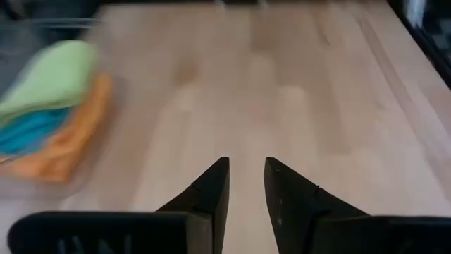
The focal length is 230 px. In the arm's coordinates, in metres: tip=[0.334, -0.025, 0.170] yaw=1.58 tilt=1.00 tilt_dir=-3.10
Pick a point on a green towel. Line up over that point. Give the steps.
Green towel: at (51, 87)
Where the gripper would land: (246, 243)
Offset right in the image ≈ -0.227 m
Offset up in the image ≈ 0.154 m
Image right, in the arm's axes = (cos(yaw), sin(yaw)) = (cos(1.58), sin(1.58)) = (-0.009, 1.000)
Image up, in the arm's axes = (-sin(yaw), cos(yaw)) = (-1.000, -0.009)
Move = offset right * image right + offset up * image up = -0.227 * (-0.009, 1.000) + 0.154 * (-1.000, -0.009) = (-0.152, -0.228) m
Goal = tip + move = (0.334, -0.025) + (-0.152, -0.228) = (0.182, -0.253) m
Distance to move = sqrt((-0.152)^2 + (-0.228)^2) = 0.274 m
Already lined up (within 0.02 m)? 0.274 >= 0.02, so no
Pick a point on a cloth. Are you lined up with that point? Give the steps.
Cloth: at (49, 165)
Where the gripper would land: (246, 243)
Offset right in the image ≈ -0.246 m
Offset up in the image ≈ 0.087 m
Image right, in the arm's axes = (cos(yaw), sin(yaw)) = (cos(1.58), sin(1.58)) = (-0.009, 1.000)
Image up, in the arm's axes = (-sin(yaw), cos(yaw)) = (-1.000, -0.009)
Move = offset right * image right + offset up * image up = -0.246 * (-0.009, 1.000) + 0.087 * (-1.000, -0.009) = (-0.085, -0.247) m
Goal = tip + move = (0.334, -0.025) + (-0.085, -0.247) = (0.249, -0.272) m
Distance to move = sqrt((-0.085)^2 + (-0.247)^2) = 0.261 m
Lined up (within 0.02 m)? 0.261 >= 0.02, so no
